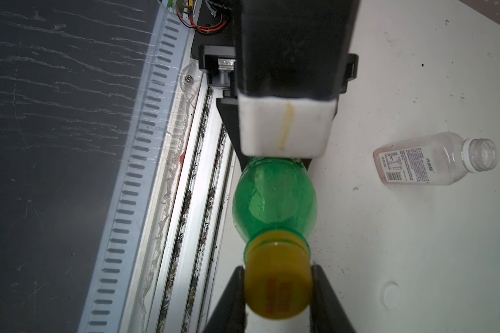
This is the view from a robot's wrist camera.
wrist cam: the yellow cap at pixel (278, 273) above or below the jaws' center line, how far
Up: 1.5 cm.
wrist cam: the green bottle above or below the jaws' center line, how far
Up: 1.8 cm.
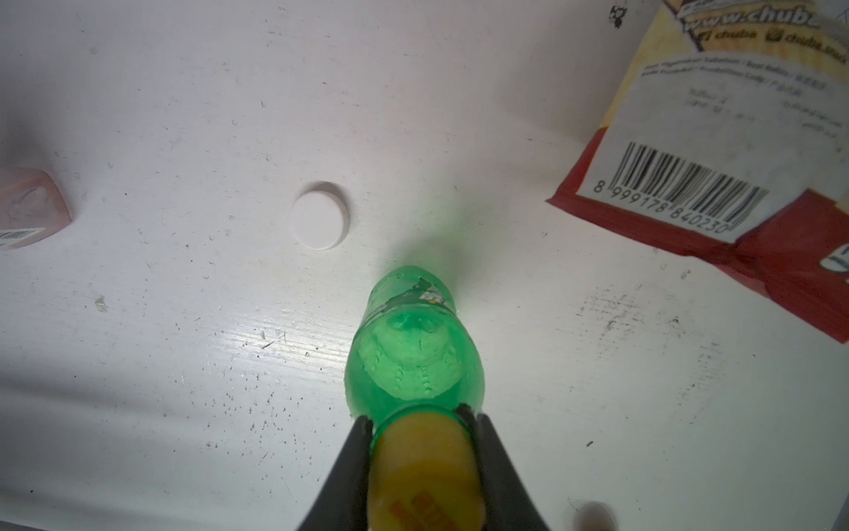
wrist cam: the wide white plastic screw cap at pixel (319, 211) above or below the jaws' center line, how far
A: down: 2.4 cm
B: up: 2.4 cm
B
